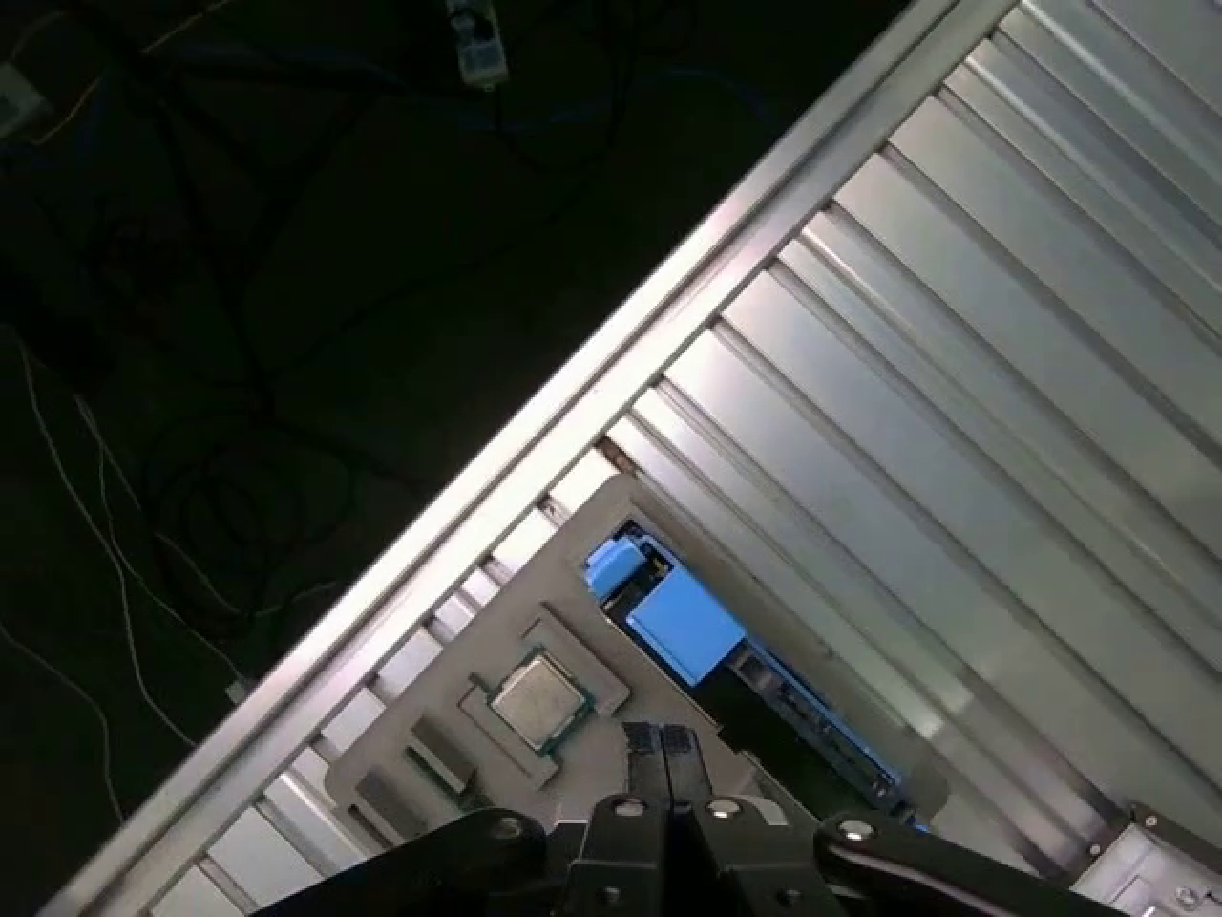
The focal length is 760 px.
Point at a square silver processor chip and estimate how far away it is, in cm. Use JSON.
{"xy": [537, 698], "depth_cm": 34.0}
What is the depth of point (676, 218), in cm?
120.9
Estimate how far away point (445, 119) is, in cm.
120.9
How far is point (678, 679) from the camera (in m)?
0.205
